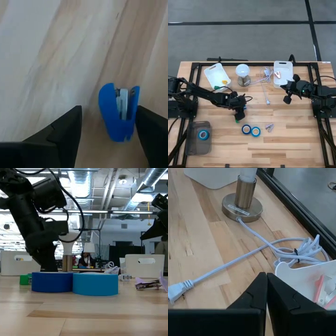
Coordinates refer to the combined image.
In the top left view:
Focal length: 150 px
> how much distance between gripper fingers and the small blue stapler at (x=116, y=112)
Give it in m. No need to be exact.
0.01 meters
